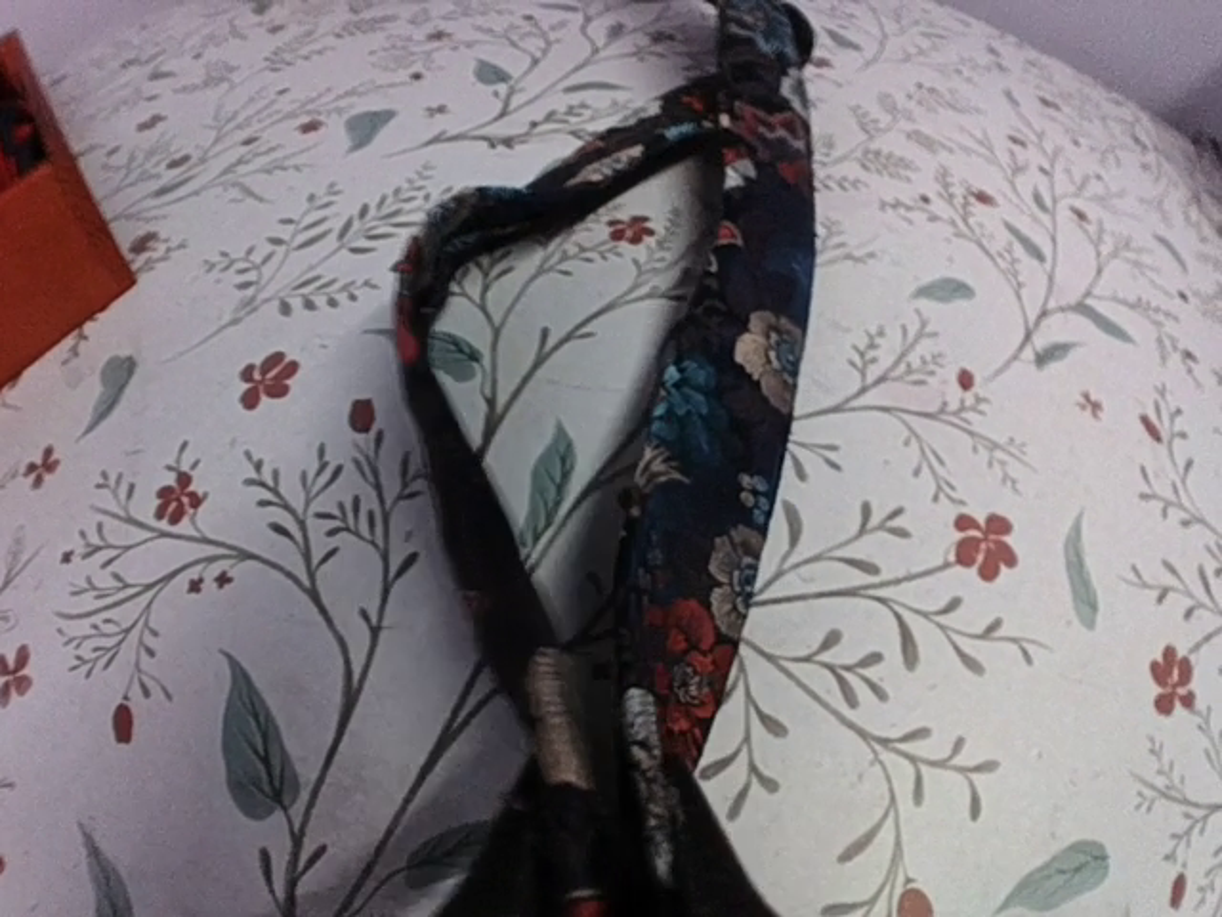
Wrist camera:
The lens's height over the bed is 4.4 inches.
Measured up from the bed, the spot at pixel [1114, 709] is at 0.0 inches.
